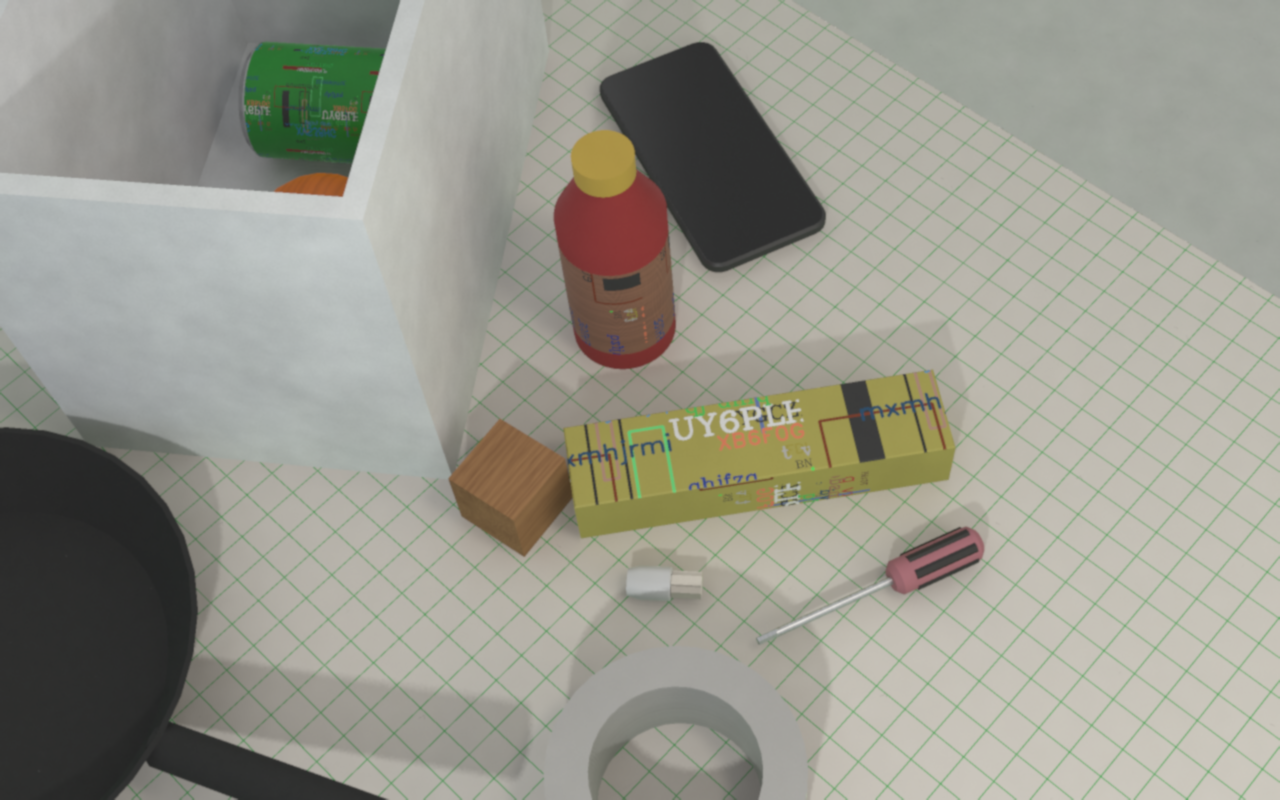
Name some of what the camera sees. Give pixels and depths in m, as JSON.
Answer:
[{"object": "cube", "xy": [511, 487], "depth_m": 0.771}, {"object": "screwdriver", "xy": [908, 572], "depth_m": 0.759}]

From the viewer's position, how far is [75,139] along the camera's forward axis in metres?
0.78

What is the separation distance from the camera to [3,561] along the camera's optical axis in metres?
0.81

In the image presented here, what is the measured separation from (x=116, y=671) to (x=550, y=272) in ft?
1.02

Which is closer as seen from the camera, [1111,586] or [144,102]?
[1111,586]

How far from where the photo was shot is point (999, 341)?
2.770 feet

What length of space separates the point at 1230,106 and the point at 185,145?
142.4cm

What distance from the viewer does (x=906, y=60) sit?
2.00m

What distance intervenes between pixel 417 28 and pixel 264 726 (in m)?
0.34

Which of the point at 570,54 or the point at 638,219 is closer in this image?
the point at 638,219

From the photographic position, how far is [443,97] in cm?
73.9

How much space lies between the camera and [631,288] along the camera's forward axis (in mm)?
788

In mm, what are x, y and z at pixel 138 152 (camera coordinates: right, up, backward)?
(-269, 133, -852)

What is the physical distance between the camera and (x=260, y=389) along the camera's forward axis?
0.77 meters

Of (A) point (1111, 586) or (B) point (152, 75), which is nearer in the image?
(A) point (1111, 586)

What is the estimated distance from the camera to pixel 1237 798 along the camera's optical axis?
71.2cm

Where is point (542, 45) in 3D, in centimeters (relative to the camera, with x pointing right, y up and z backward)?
(-5.9, 21.3, -95.2)

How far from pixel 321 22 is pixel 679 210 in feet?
0.85
